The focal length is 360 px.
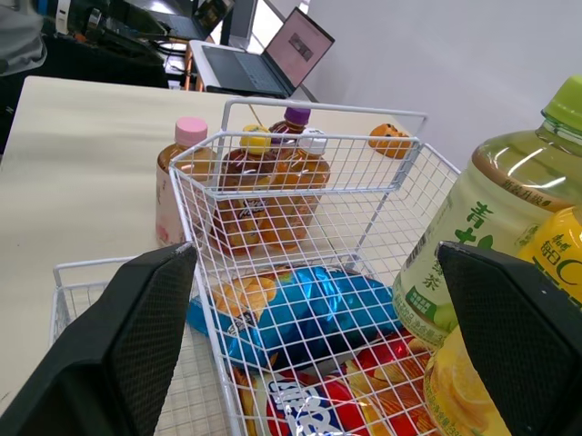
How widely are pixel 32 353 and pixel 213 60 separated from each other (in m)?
1.036

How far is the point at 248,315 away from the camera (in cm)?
28.1

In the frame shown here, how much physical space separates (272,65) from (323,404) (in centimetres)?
116.0

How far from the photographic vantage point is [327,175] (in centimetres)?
38.2

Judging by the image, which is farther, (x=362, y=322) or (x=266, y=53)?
(x=266, y=53)

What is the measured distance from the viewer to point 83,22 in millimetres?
369

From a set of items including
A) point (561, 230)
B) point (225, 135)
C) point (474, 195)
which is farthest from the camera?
point (225, 135)

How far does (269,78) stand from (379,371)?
3.373 ft

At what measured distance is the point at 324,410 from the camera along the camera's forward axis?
23.6cm

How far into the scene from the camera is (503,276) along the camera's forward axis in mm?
74

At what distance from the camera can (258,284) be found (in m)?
0.302

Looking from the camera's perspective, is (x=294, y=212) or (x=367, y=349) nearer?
(x=367, y=349)

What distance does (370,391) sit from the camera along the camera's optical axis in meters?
0.250

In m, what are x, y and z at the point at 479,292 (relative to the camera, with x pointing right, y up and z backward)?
(0.043, -0.017, -0.082)

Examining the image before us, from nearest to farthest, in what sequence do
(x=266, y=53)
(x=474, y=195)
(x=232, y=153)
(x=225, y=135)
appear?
1. (x=474, y=195)
2. (x=225, y=135)
3. (x=232, y=153)
4. (x=266, y=53)

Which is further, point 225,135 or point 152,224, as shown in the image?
point 152,224

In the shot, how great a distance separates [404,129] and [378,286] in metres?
0.602

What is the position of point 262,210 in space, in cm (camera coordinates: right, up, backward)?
(-3.4, 1.1, -37.1)

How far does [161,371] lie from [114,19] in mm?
427

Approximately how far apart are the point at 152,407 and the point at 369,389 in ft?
0.707

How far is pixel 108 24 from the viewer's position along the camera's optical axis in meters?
0.376

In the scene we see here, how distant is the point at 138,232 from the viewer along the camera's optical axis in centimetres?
41.3

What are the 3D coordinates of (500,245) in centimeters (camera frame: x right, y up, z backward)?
(9.6, -1.1, -16.6)
